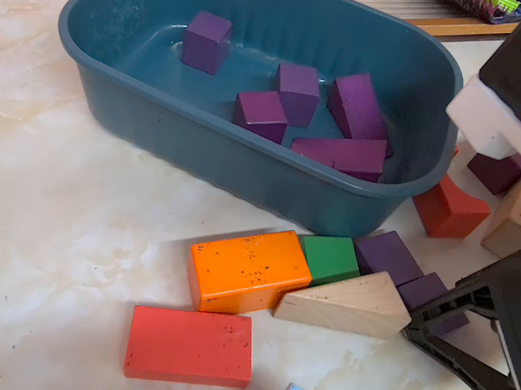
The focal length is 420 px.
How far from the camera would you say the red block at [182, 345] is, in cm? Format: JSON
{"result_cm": 19.8}
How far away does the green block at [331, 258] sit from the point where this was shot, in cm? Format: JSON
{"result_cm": 23.6}
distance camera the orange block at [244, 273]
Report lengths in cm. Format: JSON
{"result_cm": 20.9}
